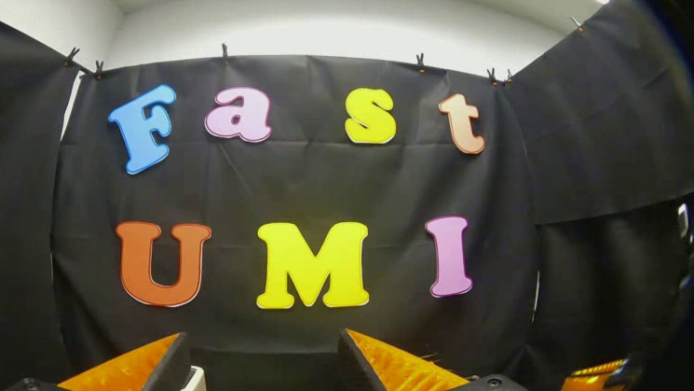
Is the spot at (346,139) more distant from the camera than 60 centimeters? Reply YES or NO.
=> YES
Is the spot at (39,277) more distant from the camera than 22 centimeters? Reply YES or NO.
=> YES
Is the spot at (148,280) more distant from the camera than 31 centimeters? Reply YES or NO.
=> YES
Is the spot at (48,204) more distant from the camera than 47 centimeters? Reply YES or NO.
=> YES
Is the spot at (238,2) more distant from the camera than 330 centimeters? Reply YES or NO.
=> NO
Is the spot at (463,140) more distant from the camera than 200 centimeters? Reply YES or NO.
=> NO
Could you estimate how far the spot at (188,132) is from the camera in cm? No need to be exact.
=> about 84 centimeters
